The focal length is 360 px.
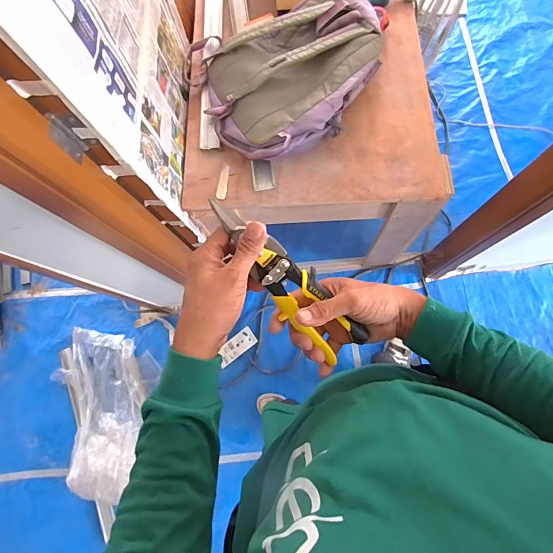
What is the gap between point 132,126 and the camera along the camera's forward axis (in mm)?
611

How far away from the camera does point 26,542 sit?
4.541 ft

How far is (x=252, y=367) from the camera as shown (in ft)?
4.726

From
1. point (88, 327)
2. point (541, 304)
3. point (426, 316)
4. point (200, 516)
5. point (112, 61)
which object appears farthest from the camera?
point (88, 327)

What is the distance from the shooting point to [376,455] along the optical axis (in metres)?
0.319

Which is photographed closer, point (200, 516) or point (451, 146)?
point (200, 516)

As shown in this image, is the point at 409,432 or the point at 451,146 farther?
the point at 451,146

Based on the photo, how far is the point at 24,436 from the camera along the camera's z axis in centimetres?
143.9

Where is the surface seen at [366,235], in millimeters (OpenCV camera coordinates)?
(376, -173, 1482)

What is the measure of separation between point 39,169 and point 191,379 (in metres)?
0.311

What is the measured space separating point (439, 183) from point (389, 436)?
64.6 cm

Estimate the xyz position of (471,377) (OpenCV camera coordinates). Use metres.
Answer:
(0.218, 0.111, 0.405)

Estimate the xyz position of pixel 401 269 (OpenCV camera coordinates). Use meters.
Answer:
(0.505, -0.032, 1.445)

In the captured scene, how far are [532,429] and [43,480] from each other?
1565 millimetres

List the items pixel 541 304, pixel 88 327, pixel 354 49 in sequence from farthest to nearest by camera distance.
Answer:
1. pixel 88 327
2. pixel 541 304
3. pixel 354 49

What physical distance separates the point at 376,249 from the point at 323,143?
508 mm

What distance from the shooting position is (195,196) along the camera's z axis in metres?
0.844

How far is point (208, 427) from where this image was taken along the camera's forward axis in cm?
38.3

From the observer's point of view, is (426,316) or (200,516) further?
(426,316)

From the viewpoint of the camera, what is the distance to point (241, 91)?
0.799 m

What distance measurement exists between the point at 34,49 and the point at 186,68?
1.876 ft

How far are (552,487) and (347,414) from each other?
0.571ft

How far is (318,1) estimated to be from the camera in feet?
2.697
